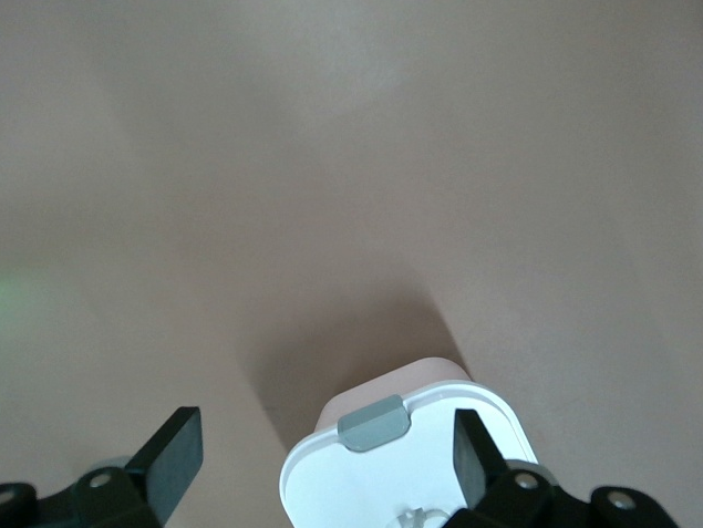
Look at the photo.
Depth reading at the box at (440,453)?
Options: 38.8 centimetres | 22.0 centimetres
38.8 centimetres
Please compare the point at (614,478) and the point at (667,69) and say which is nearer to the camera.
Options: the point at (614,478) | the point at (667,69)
the point at (667,69)
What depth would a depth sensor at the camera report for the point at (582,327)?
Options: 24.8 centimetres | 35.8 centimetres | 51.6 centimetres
51.6 centimetres
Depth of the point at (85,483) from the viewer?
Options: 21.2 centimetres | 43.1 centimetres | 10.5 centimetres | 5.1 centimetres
10.5 centimetres
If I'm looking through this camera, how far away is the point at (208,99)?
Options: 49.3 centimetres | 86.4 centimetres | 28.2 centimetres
49.3 centimetres
